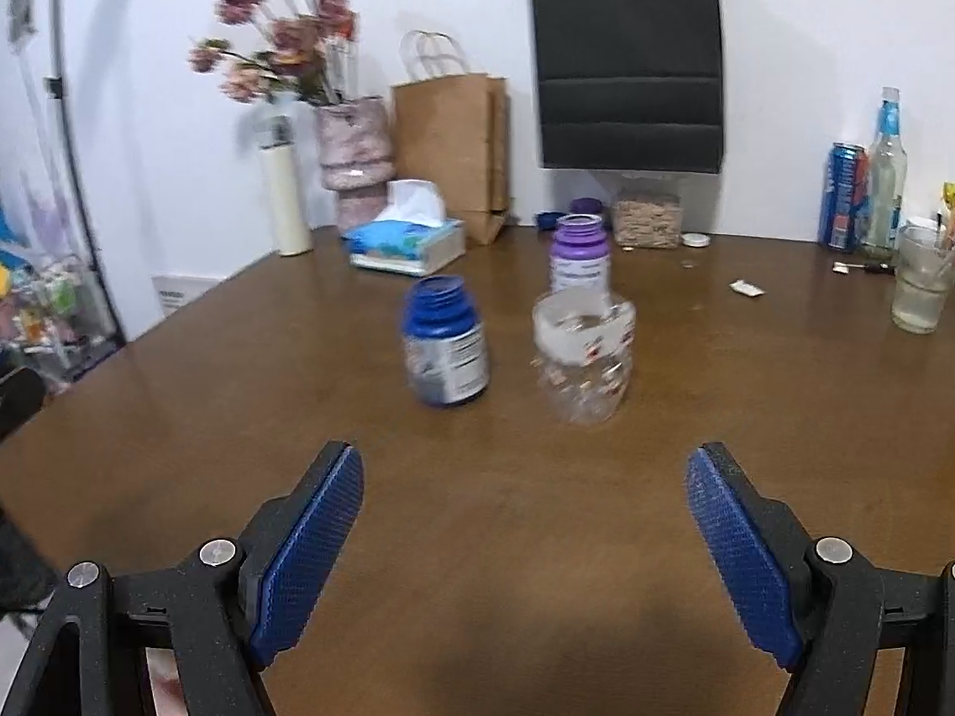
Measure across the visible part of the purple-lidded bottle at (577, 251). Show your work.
Real span ~ 6.1 cm
Endpoints: (550, 251), (609, 252)
Span in pixels = sqrt((609 - 550)**2 + (252 - 251)**2) = 59 px
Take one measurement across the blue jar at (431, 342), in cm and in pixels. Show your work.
Real span ~ 6.5 cm
Endpoints: (403, 346), (484, 335)
Span in pixels = sqrt((484 - 403)**2 + (346 - 335)**2) = 82 px
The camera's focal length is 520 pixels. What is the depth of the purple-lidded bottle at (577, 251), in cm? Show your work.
Depth = focal length * real span / span in pixels = 520 * 6.1 / 59 = 53.8 cm
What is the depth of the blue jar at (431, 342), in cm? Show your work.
Depth = focal length * real span / span in pixels = 520 * 6.5 / 82 = 41.2 cm
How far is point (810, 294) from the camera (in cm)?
56.8
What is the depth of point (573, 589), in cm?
25.7
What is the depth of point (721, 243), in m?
0.740
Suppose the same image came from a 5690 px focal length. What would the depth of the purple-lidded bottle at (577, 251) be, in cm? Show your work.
Depth = focal length * real span / span in pixels = 5690 * 6.1 / 59 = 588.3 cm
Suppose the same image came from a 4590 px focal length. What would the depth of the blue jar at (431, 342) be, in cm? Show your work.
Depth = focal length * real span / span in pixels = 4590 * 6.5 / 82 = 363.8 cm
